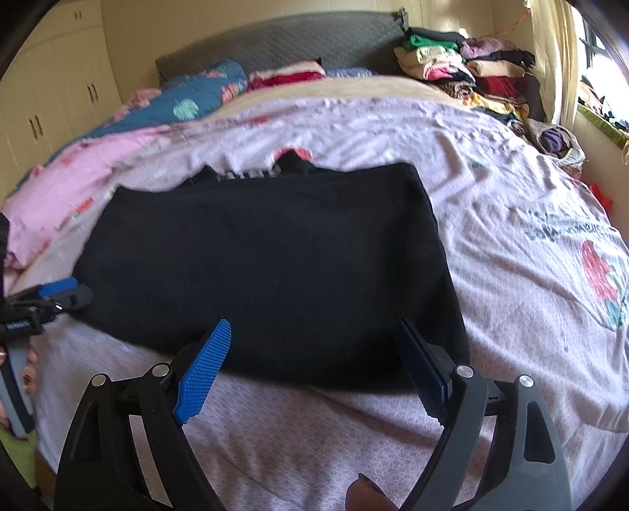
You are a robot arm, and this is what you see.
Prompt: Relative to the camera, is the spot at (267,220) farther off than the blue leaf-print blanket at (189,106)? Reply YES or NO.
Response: NO

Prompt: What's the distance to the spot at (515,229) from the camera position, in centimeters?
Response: 18.2 cm

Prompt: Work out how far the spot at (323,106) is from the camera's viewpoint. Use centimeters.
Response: 51.9 cm

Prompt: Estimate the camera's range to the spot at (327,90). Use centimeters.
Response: 87.4 cm

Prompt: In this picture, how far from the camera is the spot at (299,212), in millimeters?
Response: 196 mm

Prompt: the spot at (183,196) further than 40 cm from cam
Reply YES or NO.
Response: NO

